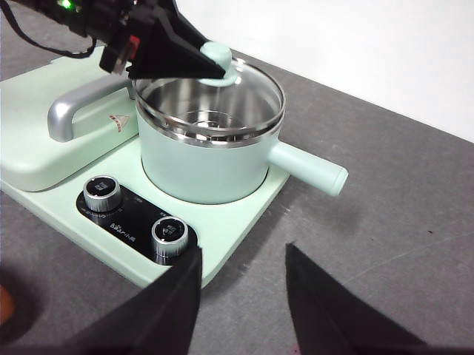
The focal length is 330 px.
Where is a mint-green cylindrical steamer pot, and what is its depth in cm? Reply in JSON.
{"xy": [209, 132], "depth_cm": 29.9}
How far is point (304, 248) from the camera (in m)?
0.406
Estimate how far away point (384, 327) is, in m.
0.072
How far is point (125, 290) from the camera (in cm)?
33.6
